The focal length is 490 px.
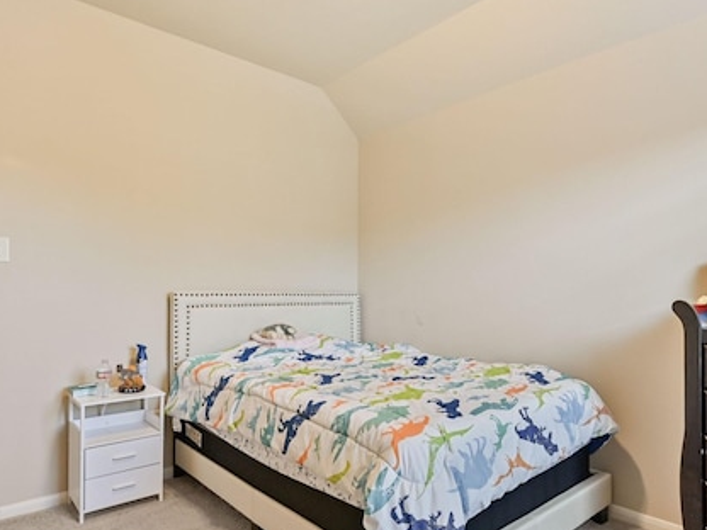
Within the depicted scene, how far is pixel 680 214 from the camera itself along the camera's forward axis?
2.26 meters

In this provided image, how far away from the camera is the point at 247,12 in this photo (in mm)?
2830

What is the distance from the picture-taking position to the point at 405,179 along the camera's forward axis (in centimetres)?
368

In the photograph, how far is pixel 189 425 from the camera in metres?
2.80

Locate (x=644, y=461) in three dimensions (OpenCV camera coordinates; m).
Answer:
(1.46, 0.98, 2.33)

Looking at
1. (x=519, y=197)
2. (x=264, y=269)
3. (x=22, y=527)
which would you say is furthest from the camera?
(x=264, y=269)

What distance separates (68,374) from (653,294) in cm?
306

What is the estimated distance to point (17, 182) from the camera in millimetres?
2581

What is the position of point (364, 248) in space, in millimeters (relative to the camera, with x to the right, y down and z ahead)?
(96, -125, 3994)

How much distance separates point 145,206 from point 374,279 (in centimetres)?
174

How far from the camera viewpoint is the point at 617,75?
2516mm

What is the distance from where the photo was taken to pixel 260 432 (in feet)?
6.83

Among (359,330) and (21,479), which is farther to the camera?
(359,330)

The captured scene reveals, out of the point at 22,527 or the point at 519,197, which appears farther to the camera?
the point at 519,197

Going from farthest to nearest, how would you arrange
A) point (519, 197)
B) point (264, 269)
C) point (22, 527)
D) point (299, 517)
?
point (264, 269)
point (519, 197)
point (22, 527)
point (299, 517)

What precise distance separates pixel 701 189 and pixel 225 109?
277cm

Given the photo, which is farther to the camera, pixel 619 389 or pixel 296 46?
pixel 296 46

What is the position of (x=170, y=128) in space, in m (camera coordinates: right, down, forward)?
(-1.11, -0.83, 3.09)

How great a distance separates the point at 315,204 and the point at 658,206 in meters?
2.31

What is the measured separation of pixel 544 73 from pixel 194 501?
3.09m

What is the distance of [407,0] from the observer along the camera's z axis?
2658 millimetres

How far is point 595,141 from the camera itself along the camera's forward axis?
2.59 m

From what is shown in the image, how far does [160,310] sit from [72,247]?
580 mm
